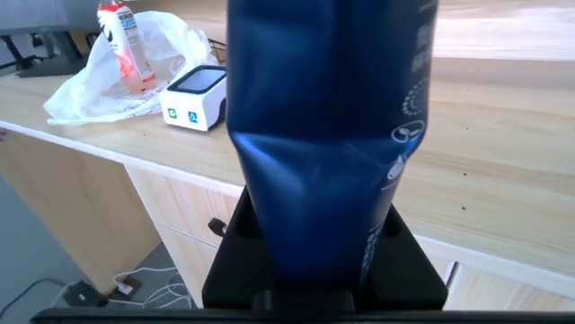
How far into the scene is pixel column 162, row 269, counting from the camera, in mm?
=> 1456 millimetres
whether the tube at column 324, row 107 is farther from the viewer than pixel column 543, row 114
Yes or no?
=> No
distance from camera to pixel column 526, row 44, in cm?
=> 52.2 centimetres
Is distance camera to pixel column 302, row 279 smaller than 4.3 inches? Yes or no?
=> Yes
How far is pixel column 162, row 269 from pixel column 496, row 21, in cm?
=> 156.7 centimetres
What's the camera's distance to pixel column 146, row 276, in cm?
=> 143.7 centimetres
